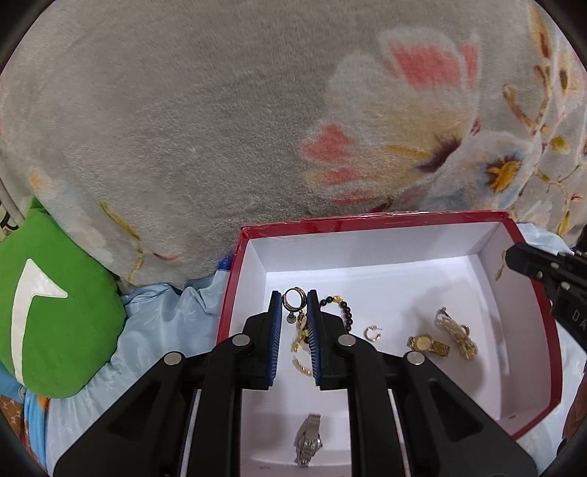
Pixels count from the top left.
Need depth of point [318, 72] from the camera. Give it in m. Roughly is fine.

0.13 m

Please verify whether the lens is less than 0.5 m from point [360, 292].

yes

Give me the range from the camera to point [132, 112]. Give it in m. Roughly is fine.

0.13 m

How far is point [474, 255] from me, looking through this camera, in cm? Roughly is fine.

25 cm

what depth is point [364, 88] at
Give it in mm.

134 mm

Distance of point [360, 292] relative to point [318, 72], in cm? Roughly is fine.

23 cm

